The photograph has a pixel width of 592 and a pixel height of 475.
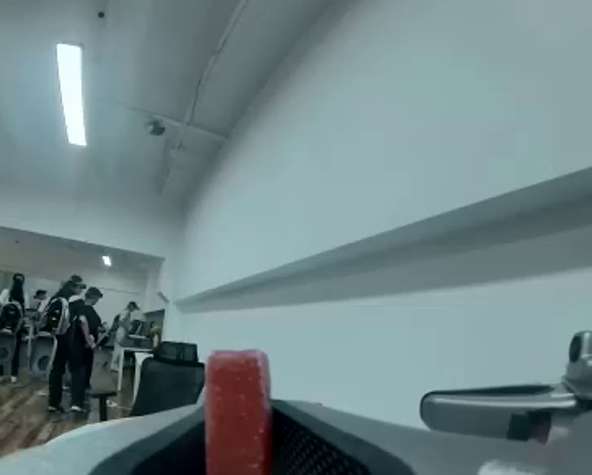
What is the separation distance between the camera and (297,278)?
1.28 meters

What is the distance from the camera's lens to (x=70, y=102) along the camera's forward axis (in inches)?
56.89

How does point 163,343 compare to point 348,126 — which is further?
point 163,343

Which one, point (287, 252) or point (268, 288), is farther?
point (268, 288)

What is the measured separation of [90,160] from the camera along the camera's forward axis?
105.33 inches

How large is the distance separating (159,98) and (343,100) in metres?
1.82

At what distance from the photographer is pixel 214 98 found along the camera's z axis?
2038 mm

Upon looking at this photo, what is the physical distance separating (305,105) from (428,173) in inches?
34.74

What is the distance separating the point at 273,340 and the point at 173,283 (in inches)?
94.07

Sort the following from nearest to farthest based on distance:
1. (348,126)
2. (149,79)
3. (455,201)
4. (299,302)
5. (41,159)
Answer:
(455,201), (348,126), (299,302), (149,79), (41,159)

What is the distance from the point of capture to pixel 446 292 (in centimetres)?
71.3

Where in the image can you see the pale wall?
(442, 116)

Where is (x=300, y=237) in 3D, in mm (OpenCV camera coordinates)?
(22, -1, 1081)

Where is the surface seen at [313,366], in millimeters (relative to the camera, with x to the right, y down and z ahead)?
(100, 562, 1009)

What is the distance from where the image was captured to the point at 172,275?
317.3 cm

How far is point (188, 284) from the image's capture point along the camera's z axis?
2.41m

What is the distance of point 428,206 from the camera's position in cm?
67.2

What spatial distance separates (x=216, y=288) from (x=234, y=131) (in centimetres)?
152.9
